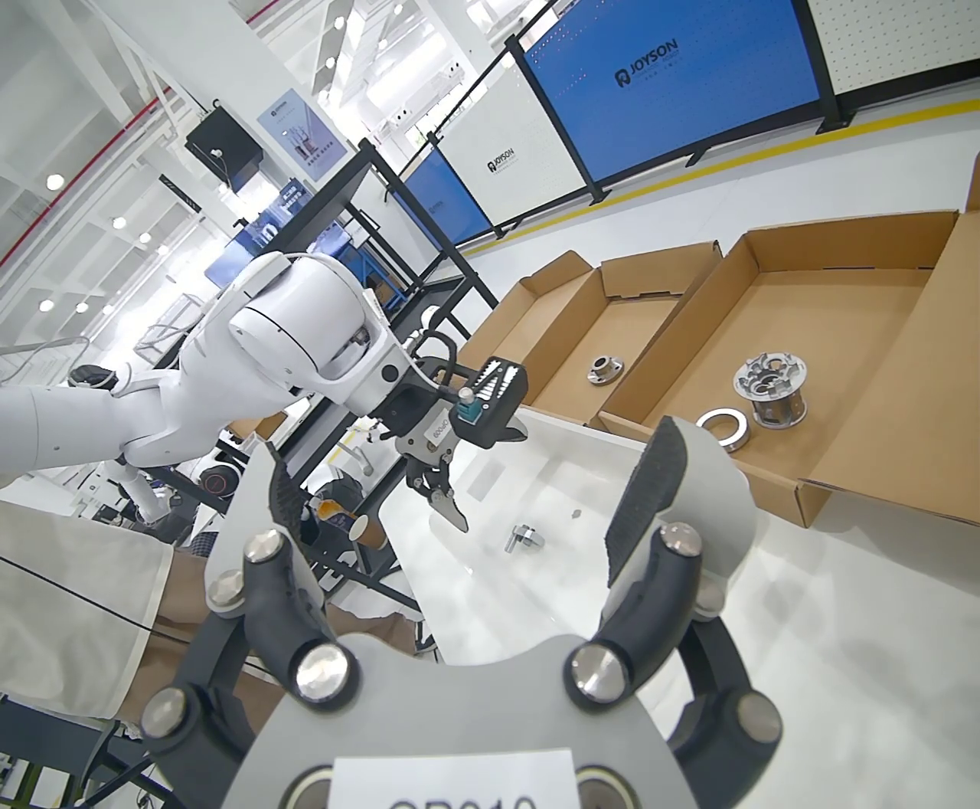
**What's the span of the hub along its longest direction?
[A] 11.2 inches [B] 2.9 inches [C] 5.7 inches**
[B] 2.9 inches

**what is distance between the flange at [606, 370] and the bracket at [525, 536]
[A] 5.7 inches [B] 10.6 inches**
[B] 10.6 inches

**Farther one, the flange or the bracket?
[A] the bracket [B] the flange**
[B] the flange

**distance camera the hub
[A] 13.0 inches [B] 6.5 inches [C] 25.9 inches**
[A] 13.0 inches

